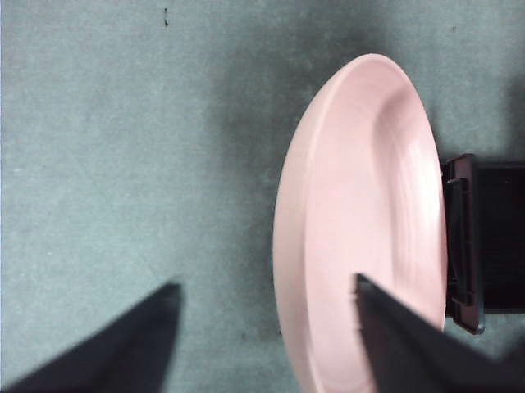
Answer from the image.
Ignoring left-right and up-down, how far ahead of the fingers along the gripper's pointing direction is the plate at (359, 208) in centimetres? Answer: 11.5 centimetres
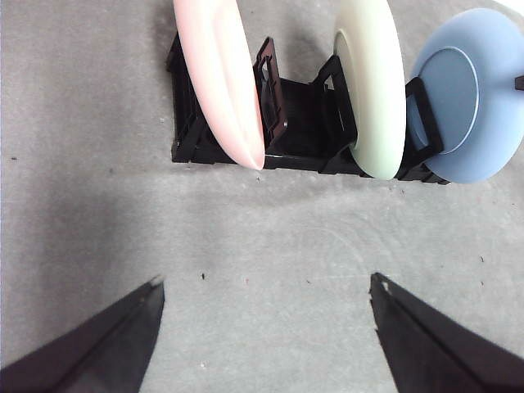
Ignoring left-right and up-down, how far ahead of the fingers along the gripper's pointing direction is the rack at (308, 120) in centimetres? Answer: 34.1 centimetres
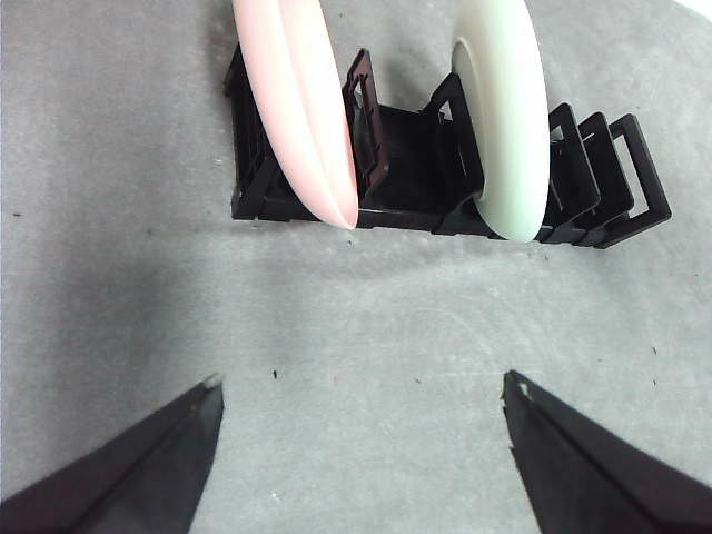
Ignoring left-right and up-down, how far ahead of the fingers along the gripper's pointing direction is the rack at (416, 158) in centimetres? Answer: 34.4 centimetres
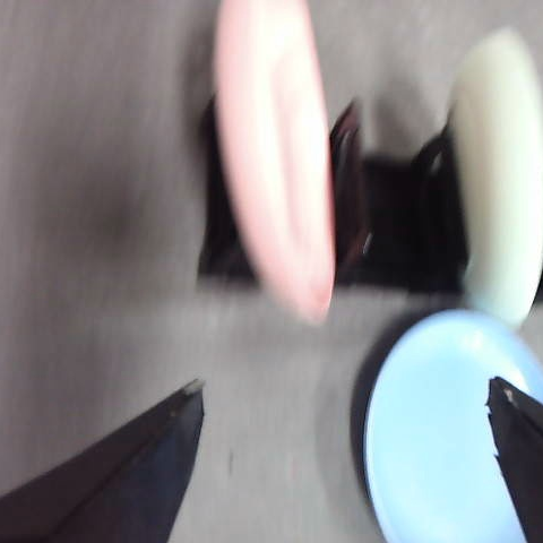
Ignoring left-right and up-down, how far ahead of the fingers along the gripper's pointing direction is the blue plate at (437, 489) in centimetres? Answer: 19.6 centimetres
